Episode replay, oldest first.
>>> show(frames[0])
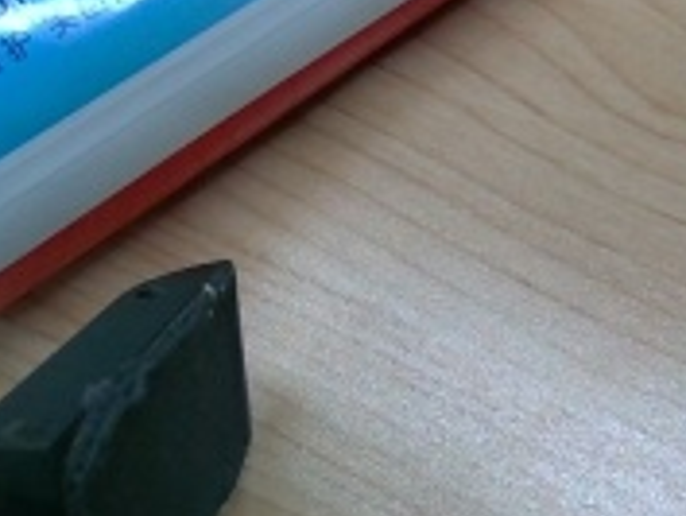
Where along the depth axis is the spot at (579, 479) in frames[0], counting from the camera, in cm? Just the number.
9.8
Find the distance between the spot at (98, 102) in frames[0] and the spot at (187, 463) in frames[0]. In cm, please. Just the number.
4.4
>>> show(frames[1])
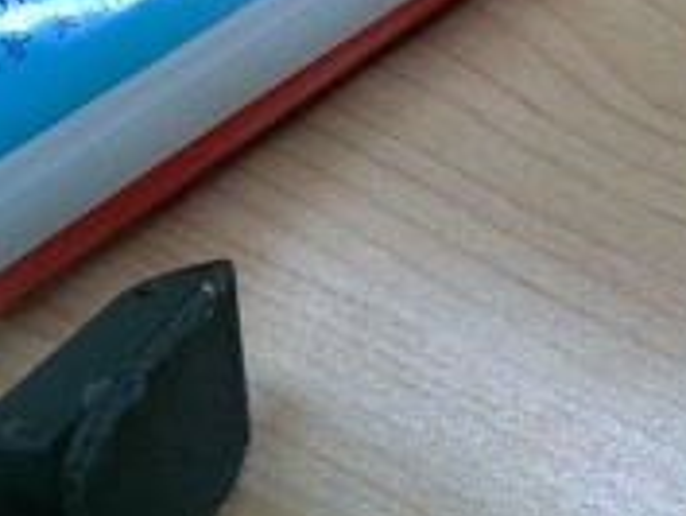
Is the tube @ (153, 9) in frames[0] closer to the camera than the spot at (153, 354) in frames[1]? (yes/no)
No.
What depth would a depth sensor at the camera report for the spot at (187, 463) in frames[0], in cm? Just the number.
8.0
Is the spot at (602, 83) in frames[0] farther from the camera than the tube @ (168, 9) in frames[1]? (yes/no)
Yes.
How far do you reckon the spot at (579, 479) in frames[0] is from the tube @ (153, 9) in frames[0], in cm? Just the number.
7.4
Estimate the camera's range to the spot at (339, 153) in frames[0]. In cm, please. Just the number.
12.6
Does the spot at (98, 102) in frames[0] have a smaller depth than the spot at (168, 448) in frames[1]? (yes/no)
No.
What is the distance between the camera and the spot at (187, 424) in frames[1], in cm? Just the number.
7.9
